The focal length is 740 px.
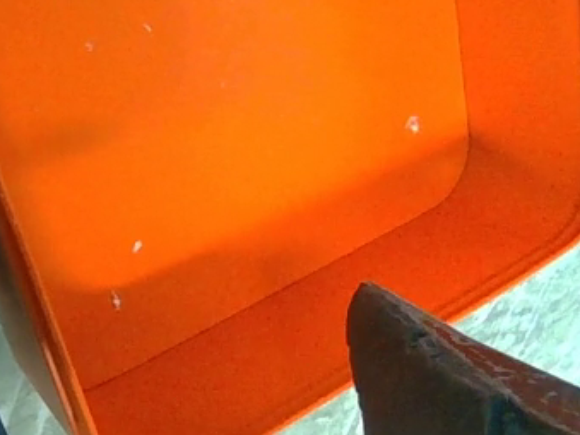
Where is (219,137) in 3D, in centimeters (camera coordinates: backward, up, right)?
(-22.6, 2.4, -2.2)

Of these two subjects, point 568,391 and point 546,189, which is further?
point 546,189

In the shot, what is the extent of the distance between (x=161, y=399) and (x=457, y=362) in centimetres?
12.5

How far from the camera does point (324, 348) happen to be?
0.723 ft

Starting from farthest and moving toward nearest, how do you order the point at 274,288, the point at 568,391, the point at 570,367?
the point at 570,367
the point at 274,288
the point at 568,391

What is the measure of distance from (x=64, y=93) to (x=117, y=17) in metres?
0.025

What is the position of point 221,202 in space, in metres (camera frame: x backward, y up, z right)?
(-0.232, 0.005, -0.022)

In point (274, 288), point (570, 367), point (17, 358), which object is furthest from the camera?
point (570, 367)

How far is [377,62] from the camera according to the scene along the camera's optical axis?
0.841 feet

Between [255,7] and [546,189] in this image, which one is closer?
[255,7]

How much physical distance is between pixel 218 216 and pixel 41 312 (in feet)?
0.305

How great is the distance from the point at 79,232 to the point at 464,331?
18.4cm

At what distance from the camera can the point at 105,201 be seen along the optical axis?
0.207m

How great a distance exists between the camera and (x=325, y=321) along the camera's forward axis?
235 mm

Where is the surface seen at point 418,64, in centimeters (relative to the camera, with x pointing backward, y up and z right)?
(-26.8, 5.3, 4.3)

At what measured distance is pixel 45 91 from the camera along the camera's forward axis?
0.618ft

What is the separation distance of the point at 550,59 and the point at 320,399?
0.139 metres

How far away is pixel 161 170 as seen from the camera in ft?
0.709

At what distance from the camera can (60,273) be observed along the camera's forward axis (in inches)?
8.01

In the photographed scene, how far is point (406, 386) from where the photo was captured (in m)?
0.119

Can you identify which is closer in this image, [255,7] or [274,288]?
[255,7]

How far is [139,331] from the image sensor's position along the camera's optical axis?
224 millimetres

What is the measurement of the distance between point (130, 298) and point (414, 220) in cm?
11.6
